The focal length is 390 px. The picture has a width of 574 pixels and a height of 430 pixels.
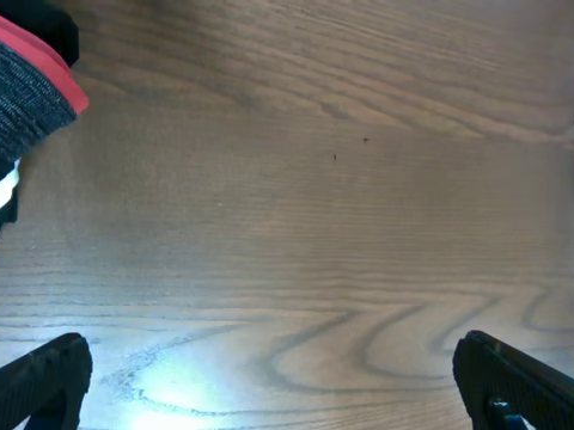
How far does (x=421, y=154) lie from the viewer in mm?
402

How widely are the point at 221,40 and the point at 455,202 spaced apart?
287 mm

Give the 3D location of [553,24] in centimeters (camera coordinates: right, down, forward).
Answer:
(33.2, -23.9, 49.3)

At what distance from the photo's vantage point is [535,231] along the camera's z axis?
477mm

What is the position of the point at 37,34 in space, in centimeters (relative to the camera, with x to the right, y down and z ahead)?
(-13.3, -9.7, 20.0)

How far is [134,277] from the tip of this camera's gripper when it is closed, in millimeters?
221

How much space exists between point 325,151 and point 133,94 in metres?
0.168

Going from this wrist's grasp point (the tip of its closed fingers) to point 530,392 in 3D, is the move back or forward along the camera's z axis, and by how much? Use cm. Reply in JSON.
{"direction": "back", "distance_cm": 2.4}

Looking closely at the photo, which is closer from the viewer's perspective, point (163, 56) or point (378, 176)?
point (163, 56)

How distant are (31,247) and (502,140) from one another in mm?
479

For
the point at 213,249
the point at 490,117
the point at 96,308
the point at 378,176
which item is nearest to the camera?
the point at 96,308

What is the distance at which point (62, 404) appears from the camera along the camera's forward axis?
83 millimetres

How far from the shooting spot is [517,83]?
1.524 ft

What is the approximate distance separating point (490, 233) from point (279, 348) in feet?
0.910

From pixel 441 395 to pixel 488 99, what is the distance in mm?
330

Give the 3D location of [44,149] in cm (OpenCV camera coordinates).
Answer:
(-16.8, -4.5, 26.1)

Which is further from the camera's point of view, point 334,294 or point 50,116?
point 334,294

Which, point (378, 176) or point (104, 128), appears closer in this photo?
point (104, 128)

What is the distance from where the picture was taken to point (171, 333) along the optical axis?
0.297 m

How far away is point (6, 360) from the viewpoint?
0.251 m

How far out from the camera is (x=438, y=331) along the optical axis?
1.351 ft

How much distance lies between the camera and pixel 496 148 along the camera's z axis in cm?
44.9

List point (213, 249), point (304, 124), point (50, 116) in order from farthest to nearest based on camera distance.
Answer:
1. point (304, 124)
2. point (213, 249)
3. point (50, 116)

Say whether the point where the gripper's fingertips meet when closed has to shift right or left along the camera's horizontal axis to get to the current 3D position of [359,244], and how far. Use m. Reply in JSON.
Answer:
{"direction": "right", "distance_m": 0.072}

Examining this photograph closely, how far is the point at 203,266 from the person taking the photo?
1.010ft

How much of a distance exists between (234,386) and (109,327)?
11.2cm

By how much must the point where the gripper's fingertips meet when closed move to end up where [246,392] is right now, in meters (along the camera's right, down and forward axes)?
(-0.030, 0.115, 0.228)
